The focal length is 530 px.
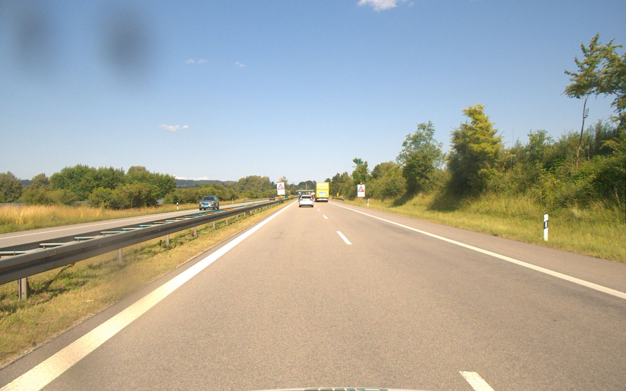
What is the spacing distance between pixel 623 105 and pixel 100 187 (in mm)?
64751

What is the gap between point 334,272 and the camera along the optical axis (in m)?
10.2

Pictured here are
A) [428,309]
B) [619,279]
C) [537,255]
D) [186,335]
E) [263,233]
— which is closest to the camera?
[186,335]

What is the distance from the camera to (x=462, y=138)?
130 feet

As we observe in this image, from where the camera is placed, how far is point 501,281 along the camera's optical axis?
945 centimetres

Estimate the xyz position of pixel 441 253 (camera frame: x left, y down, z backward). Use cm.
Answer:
(-323, 153, -1377)

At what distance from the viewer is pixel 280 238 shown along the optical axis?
1802 cm

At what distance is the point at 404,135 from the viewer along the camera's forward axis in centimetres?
5800

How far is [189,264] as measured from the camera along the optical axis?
1132 centimetres

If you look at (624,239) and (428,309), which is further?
(624,239)

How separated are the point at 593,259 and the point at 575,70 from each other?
18.8 metres

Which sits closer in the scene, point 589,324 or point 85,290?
point 589,324

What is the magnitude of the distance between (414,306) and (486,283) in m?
2.44

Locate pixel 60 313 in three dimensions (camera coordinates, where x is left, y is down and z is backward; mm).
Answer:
(3177, 1426, -6496)

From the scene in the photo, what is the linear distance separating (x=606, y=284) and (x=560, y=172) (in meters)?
19.1

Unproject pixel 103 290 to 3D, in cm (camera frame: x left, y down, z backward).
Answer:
(331, 145, -812)

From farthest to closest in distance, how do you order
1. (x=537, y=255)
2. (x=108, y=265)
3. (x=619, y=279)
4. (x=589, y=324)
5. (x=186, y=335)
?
(x=537, y=255), (x=108, y=265), (x=619, y=279), (x=589, y=324), (x=186, y=335)

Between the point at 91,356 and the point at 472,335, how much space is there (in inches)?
156

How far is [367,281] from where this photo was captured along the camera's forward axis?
926 cm

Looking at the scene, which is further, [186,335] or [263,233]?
[263,233]

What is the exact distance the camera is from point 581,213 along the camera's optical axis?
21.4m

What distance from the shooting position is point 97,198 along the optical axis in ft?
217

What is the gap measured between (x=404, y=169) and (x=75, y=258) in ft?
183
